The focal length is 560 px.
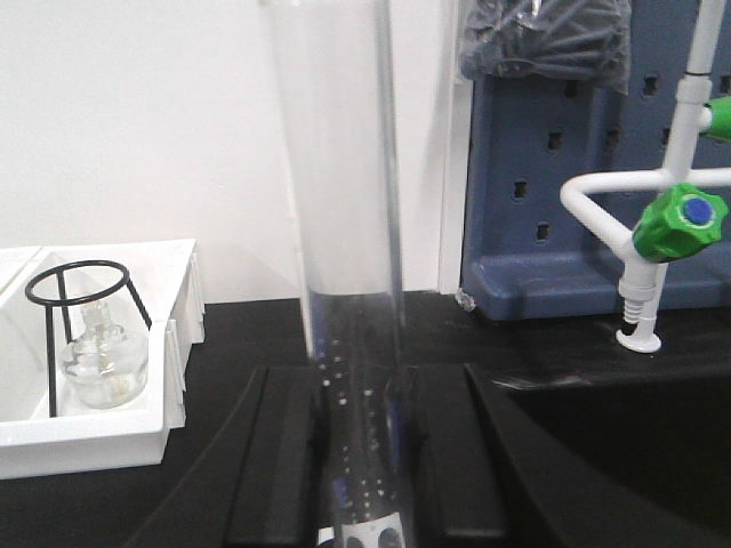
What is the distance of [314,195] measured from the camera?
0.091 meters

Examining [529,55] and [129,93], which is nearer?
[529,55]

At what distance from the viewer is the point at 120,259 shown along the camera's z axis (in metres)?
0.598

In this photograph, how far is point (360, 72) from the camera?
85 millimetres

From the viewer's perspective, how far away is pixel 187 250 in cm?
58.4

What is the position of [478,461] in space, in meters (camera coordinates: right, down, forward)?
(0.017, 0.031, 0.086)

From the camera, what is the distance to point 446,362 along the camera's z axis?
593mm

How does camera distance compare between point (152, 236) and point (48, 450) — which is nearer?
point (48, 450)

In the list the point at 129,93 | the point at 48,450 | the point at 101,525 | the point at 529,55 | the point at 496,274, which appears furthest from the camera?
the point at 496,274

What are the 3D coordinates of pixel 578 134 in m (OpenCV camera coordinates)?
(0.240, -0.142, 0.643)

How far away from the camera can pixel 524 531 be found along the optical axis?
71 millimetres

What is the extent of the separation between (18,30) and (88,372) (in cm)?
35.0

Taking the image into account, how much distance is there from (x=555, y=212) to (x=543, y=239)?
35mm

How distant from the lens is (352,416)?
0.332 feet

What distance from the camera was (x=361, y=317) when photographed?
9.9 centimetres

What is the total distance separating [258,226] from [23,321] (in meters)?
0.261

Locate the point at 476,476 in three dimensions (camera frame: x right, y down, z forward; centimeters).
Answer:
(1.6, 3.2, 8.3)

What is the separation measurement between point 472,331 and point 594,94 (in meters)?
0.296

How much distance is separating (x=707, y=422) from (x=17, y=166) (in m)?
0.773

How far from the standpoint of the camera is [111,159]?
626 millimetres

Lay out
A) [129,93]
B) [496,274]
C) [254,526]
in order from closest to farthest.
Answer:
[254,526]
[129,93]
[496,274]

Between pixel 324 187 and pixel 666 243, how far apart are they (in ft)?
1.083

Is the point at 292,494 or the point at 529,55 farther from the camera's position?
the point at 529,55
